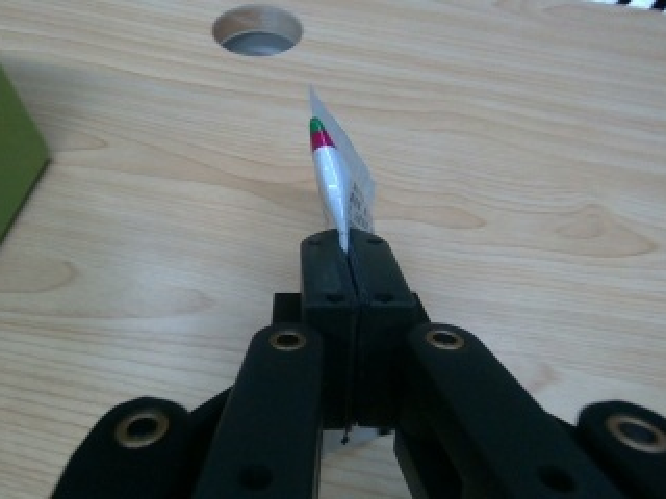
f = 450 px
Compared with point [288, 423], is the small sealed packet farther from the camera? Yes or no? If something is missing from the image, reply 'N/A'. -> Yes
